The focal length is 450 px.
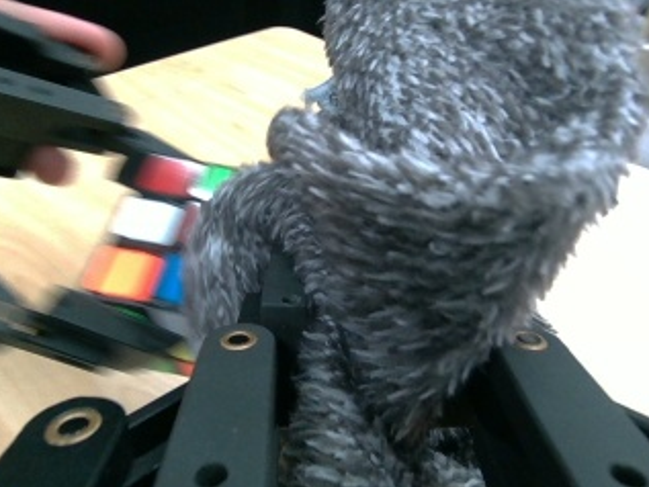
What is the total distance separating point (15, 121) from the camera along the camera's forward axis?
0.436 feet

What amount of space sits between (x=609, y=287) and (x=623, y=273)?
25 millimetres

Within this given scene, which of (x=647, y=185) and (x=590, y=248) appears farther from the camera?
(x=647, y=185)

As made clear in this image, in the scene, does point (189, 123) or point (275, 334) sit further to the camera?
point (189, 123)

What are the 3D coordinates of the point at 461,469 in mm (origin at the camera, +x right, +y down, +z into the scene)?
(24, 39, 77)

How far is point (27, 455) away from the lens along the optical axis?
2.02 inches

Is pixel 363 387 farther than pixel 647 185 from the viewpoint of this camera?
No

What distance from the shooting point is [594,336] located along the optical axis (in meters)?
0.28

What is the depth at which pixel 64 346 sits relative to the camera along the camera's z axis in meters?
0.13

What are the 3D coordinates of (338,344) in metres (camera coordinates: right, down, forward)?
(0.002, 0.017, 0.076)

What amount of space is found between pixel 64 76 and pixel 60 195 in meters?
0.20

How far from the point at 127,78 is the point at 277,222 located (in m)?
0.46

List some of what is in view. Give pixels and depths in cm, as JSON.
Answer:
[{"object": "fuzzy grey cloth", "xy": [441, 203], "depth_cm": 5.8}]

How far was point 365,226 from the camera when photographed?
66mm

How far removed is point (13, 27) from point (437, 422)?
159 millimetres

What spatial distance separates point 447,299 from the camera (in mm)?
64

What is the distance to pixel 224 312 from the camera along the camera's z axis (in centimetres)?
9.3

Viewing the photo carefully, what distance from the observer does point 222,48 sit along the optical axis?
21.61 inches
